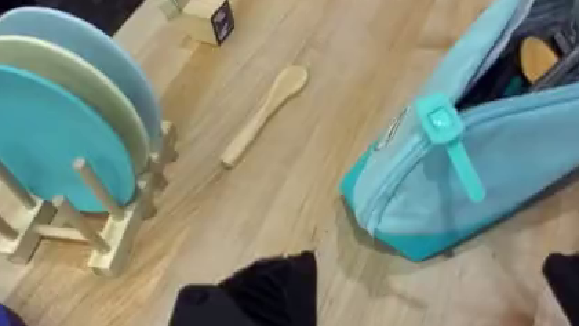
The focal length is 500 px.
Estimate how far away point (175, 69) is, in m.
0.436
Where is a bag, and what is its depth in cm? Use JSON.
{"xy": [458, 165], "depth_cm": 25.3}
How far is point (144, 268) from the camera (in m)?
0.335
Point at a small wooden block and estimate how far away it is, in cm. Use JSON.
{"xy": [207, 15], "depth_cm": 42.5}
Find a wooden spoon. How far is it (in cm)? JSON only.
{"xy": [290, 82], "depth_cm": 41.0}
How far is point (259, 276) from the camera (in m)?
0.158
